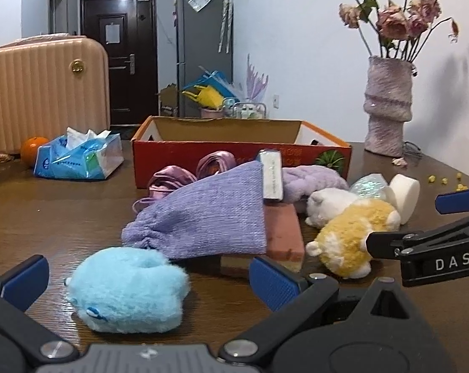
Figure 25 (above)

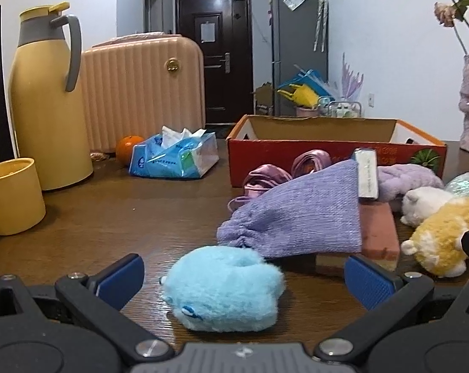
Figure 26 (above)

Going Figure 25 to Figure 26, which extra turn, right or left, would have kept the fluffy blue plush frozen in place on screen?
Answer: right
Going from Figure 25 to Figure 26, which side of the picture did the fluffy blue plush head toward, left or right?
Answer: right
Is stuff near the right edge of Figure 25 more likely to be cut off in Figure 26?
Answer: yes
